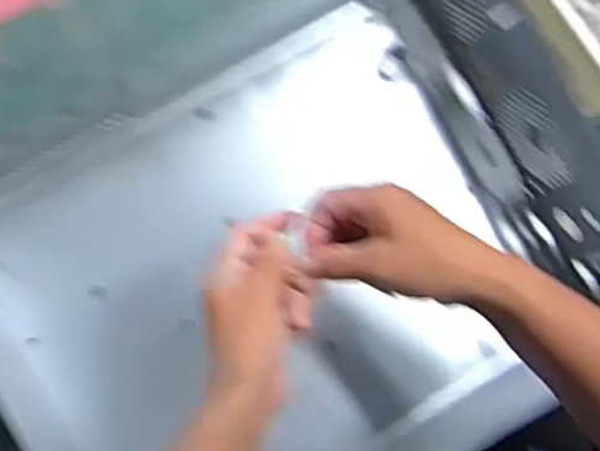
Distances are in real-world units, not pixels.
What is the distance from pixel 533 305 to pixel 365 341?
0.189m

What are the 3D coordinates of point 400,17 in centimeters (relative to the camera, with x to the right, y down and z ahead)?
(8.1, -16.7, 59.9)

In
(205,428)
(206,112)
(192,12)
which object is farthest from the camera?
(206,112)

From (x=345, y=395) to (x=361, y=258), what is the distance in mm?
183

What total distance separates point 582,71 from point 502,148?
89 mm

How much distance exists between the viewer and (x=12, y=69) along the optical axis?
544 mm

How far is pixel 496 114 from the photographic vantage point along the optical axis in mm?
588

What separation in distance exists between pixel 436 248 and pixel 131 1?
0.302 m

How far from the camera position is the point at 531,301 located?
0.400 metres

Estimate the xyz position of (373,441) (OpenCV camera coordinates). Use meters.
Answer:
(0.057, 0.169, 0.546)

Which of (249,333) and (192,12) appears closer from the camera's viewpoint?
(249,333)

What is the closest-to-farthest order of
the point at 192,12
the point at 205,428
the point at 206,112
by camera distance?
the point at 205,428 → the point at 192,12 → the point at 206,112

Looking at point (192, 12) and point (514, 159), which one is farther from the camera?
point (514, 159)

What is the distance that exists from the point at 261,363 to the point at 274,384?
0.047ft

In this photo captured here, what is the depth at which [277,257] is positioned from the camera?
0.438 meters

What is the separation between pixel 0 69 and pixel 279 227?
27.0 cm

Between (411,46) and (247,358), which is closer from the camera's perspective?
(247,358)

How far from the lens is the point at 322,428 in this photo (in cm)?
55.2

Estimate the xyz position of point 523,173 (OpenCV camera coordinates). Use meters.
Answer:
(0.180, -0.040, 0.595)

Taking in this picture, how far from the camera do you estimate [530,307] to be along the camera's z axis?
39.9 cm

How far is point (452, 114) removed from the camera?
60.1cm

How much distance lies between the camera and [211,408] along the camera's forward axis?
0.400 m

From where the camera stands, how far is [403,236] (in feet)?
1.347
